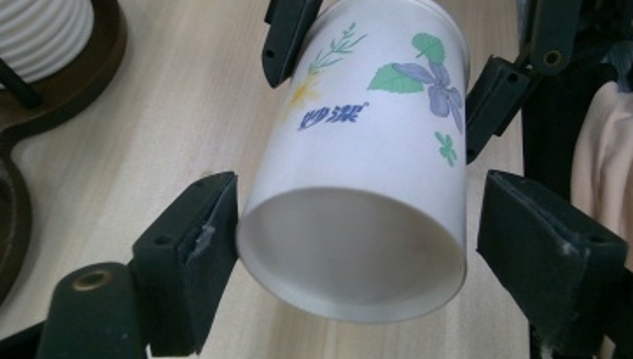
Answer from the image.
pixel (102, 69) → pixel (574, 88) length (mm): 311
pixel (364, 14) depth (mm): 114
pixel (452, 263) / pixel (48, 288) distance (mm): 151
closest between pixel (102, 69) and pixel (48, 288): pixel (48, 288)
